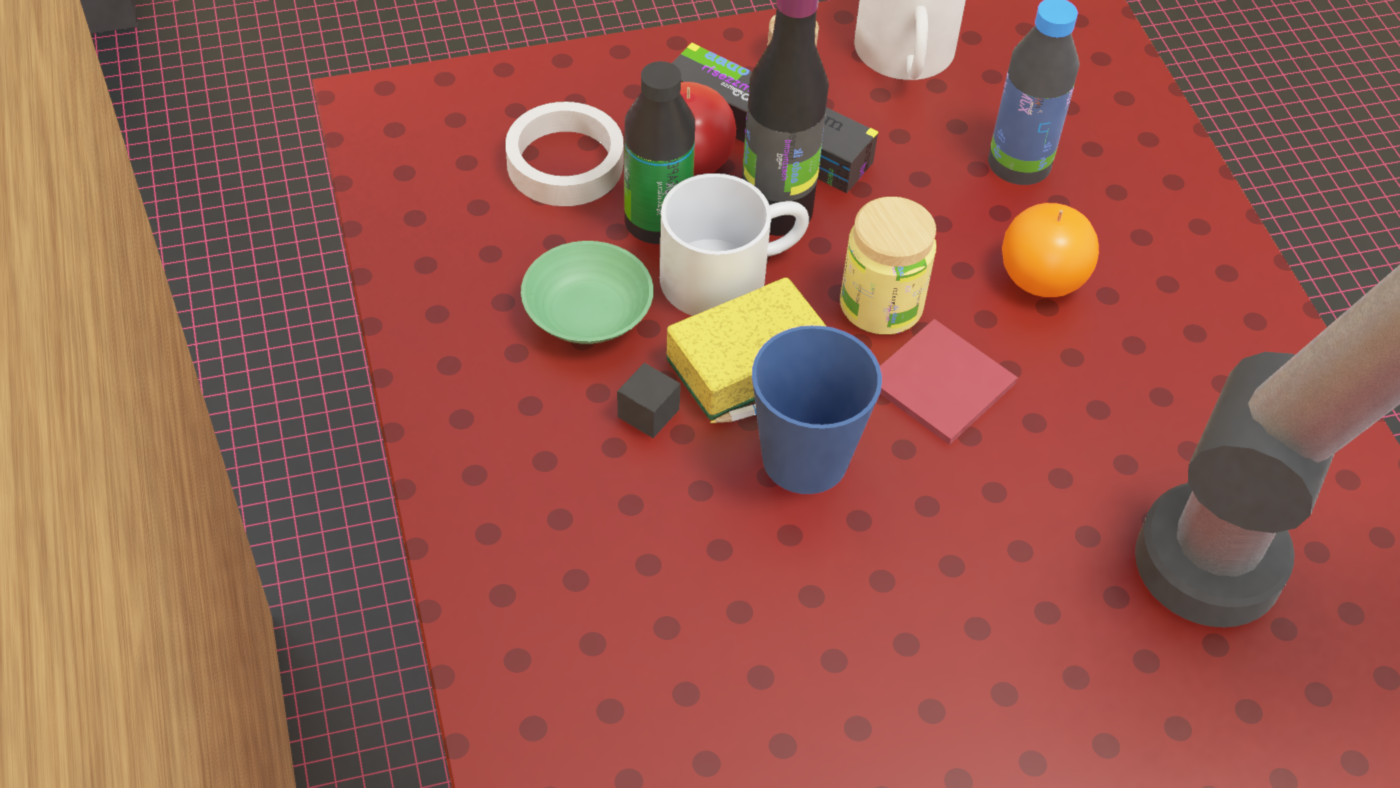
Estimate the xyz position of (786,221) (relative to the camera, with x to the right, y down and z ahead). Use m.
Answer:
(0.069, -0.138, 1.415)

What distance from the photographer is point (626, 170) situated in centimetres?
137.5

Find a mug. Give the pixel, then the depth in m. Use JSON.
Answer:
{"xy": [719, 227], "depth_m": 1.406}

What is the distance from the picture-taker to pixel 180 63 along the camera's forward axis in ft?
9.078

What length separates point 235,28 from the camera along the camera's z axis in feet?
9.252

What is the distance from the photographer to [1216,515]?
1.141m

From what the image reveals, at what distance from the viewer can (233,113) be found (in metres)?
2.704

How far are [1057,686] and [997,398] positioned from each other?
240 millimetres

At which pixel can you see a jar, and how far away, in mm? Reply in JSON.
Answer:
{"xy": [888, 265], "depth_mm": 1303}

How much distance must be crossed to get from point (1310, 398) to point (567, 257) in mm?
581

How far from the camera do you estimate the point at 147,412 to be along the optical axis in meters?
1.332

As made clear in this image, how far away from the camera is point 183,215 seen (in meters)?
2.574

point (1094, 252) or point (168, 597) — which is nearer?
point (168, 597)

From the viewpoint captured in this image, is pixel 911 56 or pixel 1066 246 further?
pixel 911 56

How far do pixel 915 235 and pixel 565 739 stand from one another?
0.448 meters

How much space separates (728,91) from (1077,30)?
344 millimetres

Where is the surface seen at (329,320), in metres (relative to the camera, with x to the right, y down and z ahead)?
(-0.515, -0.102, 2.465)

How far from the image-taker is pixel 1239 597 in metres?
1.196

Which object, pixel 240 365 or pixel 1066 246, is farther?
pixel 240 365
